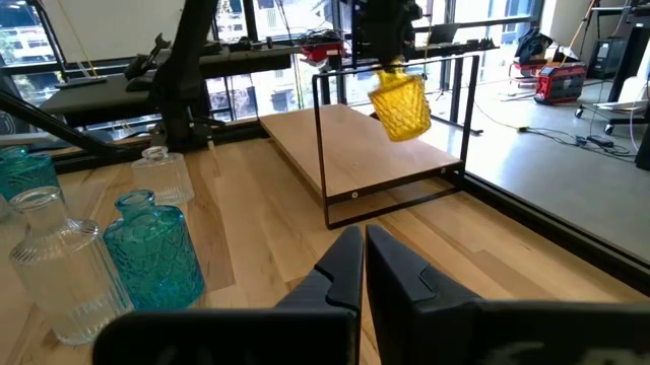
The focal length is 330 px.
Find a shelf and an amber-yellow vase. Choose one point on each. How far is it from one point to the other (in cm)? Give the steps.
Shelf: pixel (345, 142), depth ≈ 53.4 cm
Amber-yellow vase: pixel (399, 104), depth ≈ 42.9 cm
Gap in the image plane ≈ 7.5 cm
Depth gap = 53.4 − 42.9 = 10.5 cm
Total distance = √(gap in the image plane² + depth gap²) = √(7.5² + 10.5²) = 12.9 cm
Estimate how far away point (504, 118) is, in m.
3.455
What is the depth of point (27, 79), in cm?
292.5
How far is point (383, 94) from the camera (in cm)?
42.9
